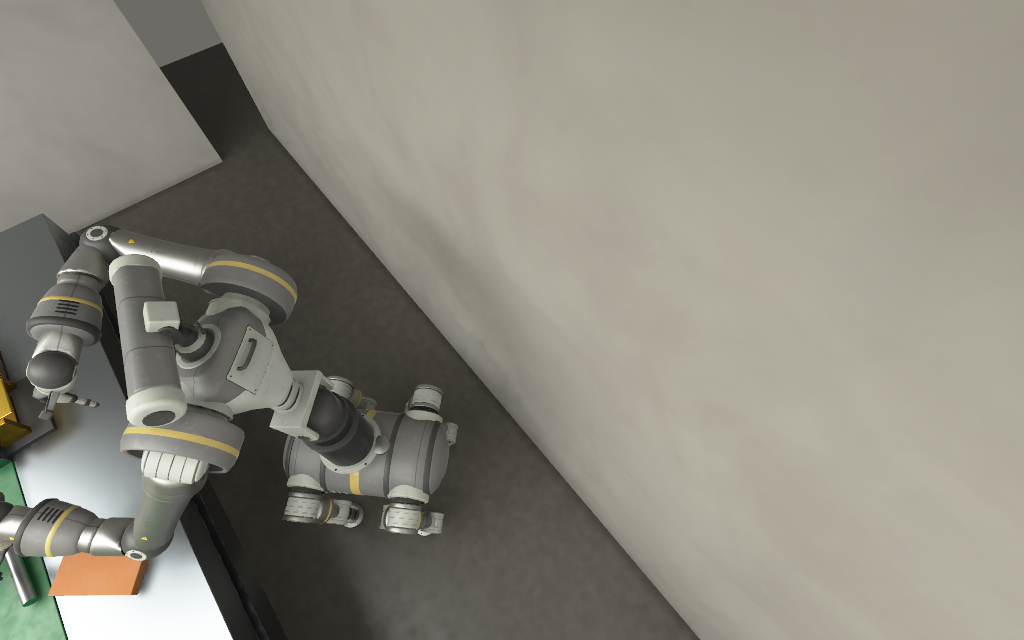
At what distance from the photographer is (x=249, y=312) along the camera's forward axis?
3.396 ft

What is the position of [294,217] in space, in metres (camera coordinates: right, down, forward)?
(-1.244, -0.586, 2.791)

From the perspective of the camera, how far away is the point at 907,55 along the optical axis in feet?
1.139

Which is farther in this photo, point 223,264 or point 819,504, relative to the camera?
point 223,264

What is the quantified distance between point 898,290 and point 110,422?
1813mm

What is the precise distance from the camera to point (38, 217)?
178.2 centimetres

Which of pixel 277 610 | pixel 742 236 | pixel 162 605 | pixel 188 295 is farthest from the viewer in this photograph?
pixel 188 295

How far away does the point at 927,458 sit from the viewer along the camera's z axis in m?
0.531

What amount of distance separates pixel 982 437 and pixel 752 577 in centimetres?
77.9

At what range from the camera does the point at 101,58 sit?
230.7 centimetres

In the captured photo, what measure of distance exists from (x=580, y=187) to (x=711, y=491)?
68.2 cm

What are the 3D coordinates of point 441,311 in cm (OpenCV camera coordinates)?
(-30.6, -3.7, 211.9)

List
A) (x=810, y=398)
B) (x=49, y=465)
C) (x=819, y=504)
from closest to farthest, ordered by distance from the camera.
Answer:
1. (x=810, y=398)
2. (x=819, y=504)
3. (x=49, y=465)

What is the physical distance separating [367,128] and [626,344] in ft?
3.426

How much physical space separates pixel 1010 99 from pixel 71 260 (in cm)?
145.8

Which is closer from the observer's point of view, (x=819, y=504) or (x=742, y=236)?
(x=742, y=236)

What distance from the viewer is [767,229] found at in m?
0.527

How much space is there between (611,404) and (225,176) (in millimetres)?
2868

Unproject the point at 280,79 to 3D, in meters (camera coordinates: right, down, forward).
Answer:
(-0.966, -1.003, 2.036)

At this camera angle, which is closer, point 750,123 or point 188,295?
point 750,123

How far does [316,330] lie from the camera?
2430mm

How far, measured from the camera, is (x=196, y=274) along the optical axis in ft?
3.578

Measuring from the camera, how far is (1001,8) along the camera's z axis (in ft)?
0.978
